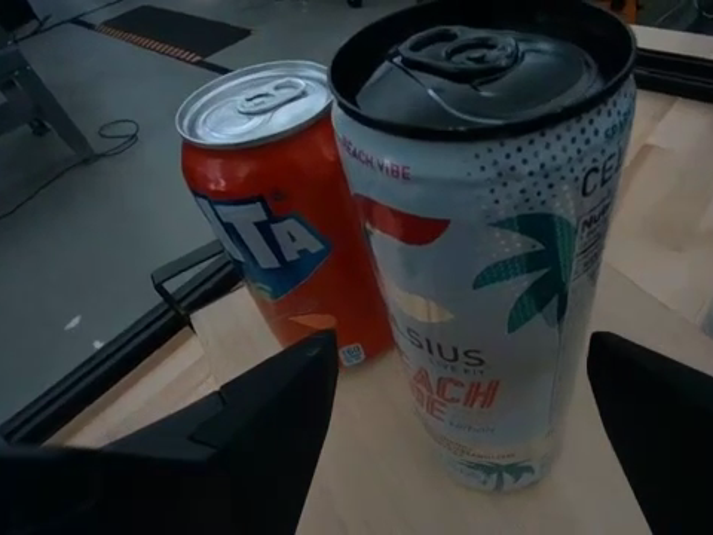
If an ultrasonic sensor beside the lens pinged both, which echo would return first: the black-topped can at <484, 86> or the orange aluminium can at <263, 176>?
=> The black-topped can
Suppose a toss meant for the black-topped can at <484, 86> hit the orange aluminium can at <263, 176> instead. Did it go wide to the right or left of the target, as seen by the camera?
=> Left
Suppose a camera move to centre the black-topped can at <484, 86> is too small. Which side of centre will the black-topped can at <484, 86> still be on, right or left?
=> Right
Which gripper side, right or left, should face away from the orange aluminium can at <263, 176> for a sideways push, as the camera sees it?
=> Right
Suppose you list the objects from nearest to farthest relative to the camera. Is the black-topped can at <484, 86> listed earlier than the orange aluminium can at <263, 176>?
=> Yes
